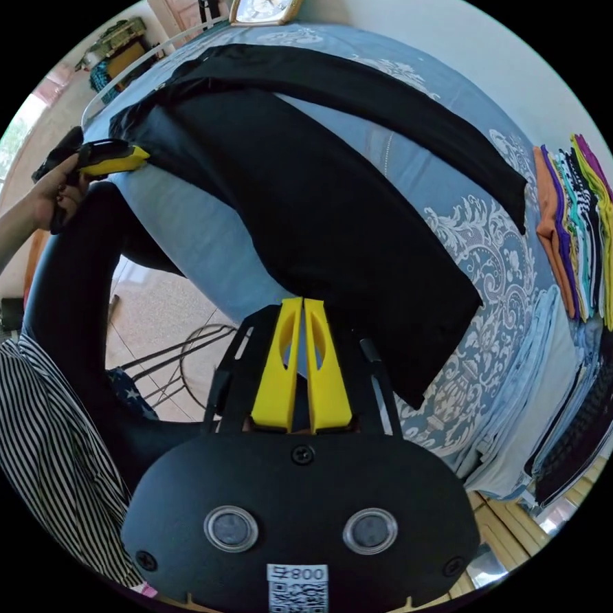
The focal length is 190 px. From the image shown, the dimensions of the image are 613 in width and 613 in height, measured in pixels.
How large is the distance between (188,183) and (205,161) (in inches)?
1.47

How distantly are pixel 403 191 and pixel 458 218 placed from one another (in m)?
0.084

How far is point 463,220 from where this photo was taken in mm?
191

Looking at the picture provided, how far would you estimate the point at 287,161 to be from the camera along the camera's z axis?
192 millimetres

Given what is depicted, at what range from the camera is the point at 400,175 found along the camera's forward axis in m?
0.194

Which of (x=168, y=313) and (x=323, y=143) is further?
(x=168, y=313)

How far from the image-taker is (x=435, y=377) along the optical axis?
18.7cm

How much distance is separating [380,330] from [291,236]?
0.133 m

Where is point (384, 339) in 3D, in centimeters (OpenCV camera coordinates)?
(8.0, 3.3, 18.9)

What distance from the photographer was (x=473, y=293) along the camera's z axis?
18.7cm

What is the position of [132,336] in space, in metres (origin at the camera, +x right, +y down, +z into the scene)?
(-0.929, 0.158, 0.780)

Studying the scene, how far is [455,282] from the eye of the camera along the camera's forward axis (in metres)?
0.188

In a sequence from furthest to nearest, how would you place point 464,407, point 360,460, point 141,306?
point 141,306, point 464,407, point 360,460

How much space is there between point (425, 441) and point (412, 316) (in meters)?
0.171

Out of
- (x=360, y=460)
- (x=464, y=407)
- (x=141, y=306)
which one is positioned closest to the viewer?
(x=360, y=460)

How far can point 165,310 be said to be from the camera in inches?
31.24

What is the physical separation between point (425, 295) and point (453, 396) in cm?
13.8

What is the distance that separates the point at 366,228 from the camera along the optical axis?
0.190m

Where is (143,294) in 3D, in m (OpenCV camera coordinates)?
(-0.817, -0.062, 0.764)

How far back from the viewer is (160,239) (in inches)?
7.91

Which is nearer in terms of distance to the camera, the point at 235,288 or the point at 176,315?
the point at 235,288

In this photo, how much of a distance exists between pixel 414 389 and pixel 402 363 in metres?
0.036

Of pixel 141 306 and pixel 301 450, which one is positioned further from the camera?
pixel 141 306
